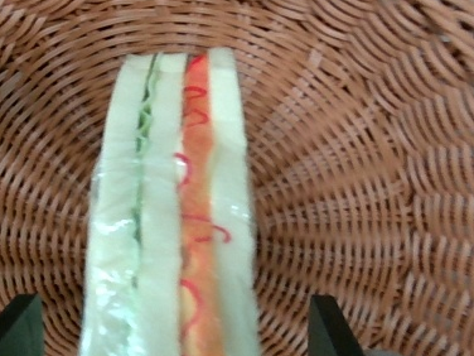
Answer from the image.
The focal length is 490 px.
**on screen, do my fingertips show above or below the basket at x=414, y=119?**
below

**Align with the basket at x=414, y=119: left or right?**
right

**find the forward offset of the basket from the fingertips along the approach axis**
5.5 cm

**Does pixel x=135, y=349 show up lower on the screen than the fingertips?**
yes

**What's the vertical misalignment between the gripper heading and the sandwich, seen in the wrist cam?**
up 2.4 cm

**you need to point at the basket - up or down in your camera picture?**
up

